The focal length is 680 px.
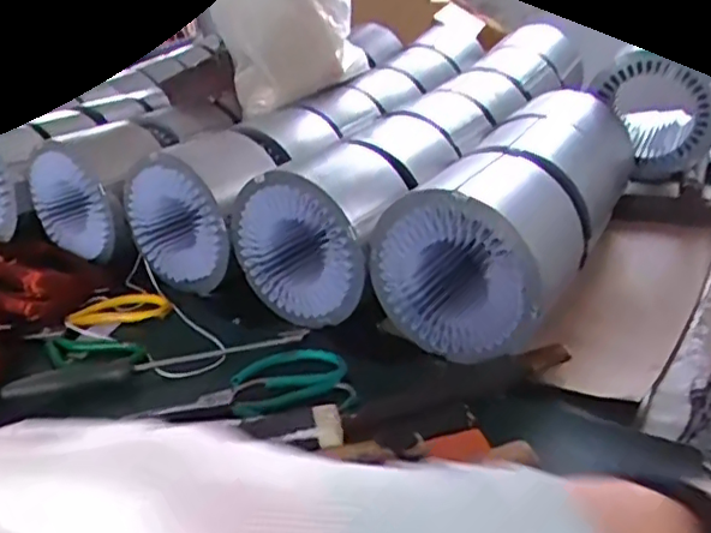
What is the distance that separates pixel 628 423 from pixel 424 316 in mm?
184

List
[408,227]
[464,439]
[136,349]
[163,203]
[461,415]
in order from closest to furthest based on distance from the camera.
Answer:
[464,439] < [461,415] < [408,227] < [136,349] < [163,203]

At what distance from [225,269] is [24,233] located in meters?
0.311

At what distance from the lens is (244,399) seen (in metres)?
0.553

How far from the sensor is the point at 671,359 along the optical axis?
1.943ft

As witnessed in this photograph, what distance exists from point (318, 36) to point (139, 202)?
35.1 centimetres

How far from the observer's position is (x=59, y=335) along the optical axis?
672 mm

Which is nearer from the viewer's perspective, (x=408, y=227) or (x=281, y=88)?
(x=408, y=227)

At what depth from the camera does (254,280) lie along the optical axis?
0.699 meters

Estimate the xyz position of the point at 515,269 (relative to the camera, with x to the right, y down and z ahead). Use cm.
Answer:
(12.6, 0.2, 53.4)

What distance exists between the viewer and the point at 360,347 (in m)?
0.646

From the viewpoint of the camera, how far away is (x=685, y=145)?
34.61 inches

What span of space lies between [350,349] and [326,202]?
14.7cm

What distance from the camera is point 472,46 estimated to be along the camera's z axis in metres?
1.177

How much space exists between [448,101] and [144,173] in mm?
424

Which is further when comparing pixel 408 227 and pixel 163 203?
pixel 163 203

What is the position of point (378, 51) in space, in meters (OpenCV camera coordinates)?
(0.045, -0.418, 1.317)

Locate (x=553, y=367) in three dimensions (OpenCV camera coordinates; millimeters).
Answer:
(165, 85, 567)

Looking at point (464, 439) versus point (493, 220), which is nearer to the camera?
point (464, 439)

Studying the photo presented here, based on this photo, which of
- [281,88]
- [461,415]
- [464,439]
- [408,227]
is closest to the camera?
[464,439]

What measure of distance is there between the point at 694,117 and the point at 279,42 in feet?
1.896

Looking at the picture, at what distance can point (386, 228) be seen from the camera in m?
0.582

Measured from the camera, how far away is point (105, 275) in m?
0.817
